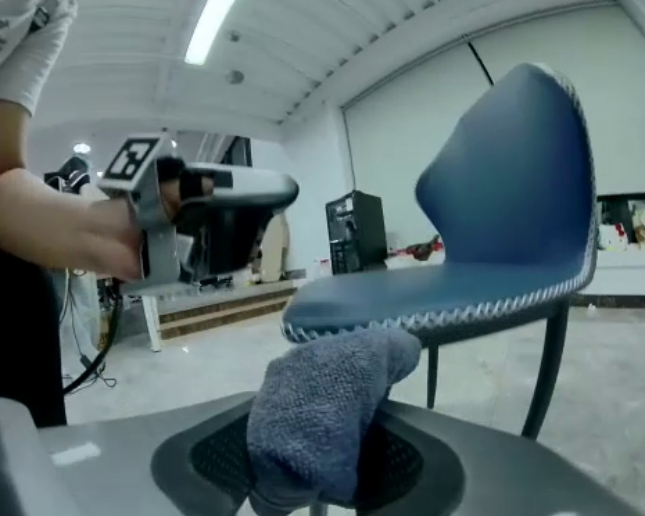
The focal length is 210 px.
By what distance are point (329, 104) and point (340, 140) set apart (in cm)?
59.0

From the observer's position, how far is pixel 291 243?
3.490 m

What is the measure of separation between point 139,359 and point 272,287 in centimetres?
195.2

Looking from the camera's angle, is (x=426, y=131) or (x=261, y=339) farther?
(x=426, y=131)

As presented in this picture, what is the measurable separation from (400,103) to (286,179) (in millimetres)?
2764

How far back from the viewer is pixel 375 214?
193.9 centimetres

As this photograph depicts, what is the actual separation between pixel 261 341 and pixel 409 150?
2365 millimetres

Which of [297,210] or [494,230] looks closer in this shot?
[494,230]

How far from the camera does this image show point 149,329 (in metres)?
1.149

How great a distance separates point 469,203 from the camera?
397 millimetres

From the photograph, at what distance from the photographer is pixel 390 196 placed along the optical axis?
2356 mm

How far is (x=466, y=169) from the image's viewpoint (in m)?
0.397

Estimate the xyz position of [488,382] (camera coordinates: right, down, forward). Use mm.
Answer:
(576, 400, 529)

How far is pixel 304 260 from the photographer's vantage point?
3284 mm

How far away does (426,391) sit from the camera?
0.557m

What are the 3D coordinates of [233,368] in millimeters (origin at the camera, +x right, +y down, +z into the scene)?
(-448, 542, 907)

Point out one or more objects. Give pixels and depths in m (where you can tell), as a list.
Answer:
- blue chair [501,218]: 0.318 m
- cloth [328,405]

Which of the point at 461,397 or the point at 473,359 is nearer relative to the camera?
the point at 461,397
